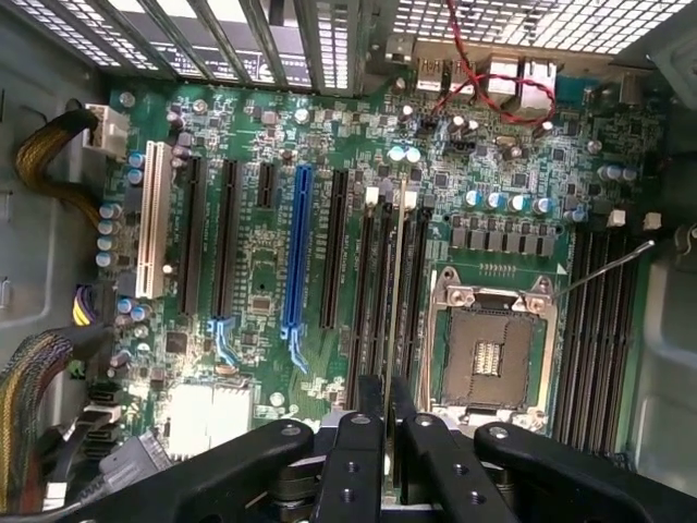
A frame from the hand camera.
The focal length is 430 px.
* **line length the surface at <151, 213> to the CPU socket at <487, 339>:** 20 cm
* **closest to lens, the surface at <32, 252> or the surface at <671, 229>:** the surface at <32, 252>
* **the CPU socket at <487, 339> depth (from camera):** 25 cm
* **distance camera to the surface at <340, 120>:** 24 cm
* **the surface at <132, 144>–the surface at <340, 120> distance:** 12 cm
